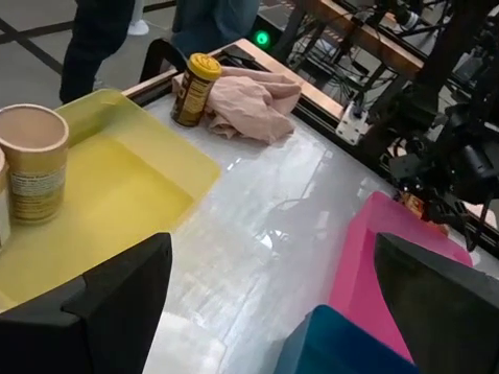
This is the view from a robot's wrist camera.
If they were matching objects, which would take up more pixels in this wrist-camera shot, the tan-lidded jar at pixel (28,130) or the yellow-lidded jar at pixel (203,73)? the tan-lidded jar
Which side of the yellow-lidded jar at pixel (203,73), left or right, should a spoon go if it must sit between the yellow-lidded jar at pixel (203,73) and the tan-lidded jar at pixel (28,130) in the picture? left
To measure how far the yellow-lidded jar at pixel (203,73) is from the gripper, holding the tape's zero end at the yellow-lidded jar at pixel (203,73), which way would the tape run as seen from the camera, right or left? right
Flicking between left and right images of a stereo camera here, which would appear to jump more: the yellow-lidded jar at pixel (203,73) or the tan-lidded jar at pixel (28,130)? the tan-lidded jar
To get the tan-lidded jar at pixel (28,130) out of the picture by the shortest sideways route, do I slide it right or left? left
Discarding the one that sits higher in the picture, which of the tan-lidded jar at pixel (28,130) or the yellow-lidded jar at pixel (203,73) is kept? the tan-lidded jar
